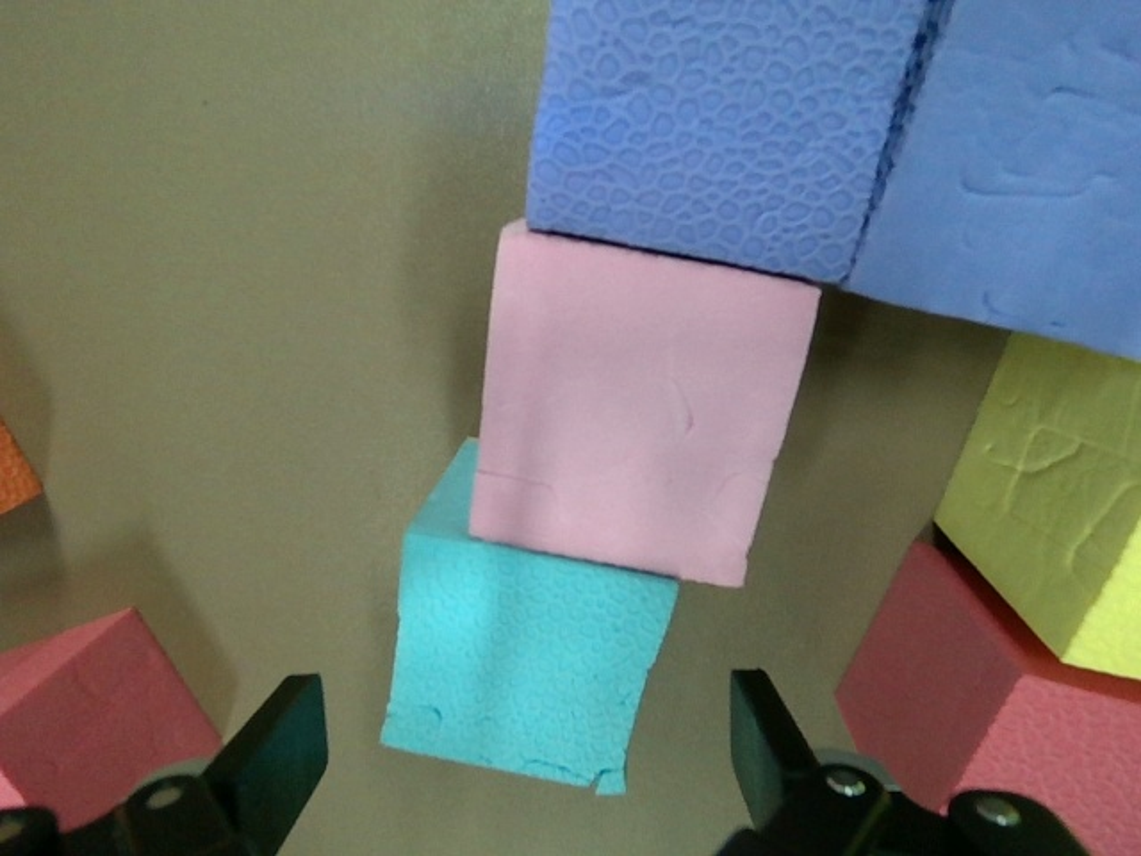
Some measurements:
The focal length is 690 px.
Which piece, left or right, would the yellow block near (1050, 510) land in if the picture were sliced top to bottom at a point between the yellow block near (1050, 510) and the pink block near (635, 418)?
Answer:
right
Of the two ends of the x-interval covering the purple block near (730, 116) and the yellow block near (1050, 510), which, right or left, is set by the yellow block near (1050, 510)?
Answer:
right
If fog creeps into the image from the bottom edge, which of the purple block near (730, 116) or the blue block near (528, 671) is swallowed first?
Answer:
the blue block
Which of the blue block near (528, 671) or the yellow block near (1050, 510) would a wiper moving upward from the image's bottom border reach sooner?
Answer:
the blue block
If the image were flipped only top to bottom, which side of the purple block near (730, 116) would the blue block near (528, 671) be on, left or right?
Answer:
left
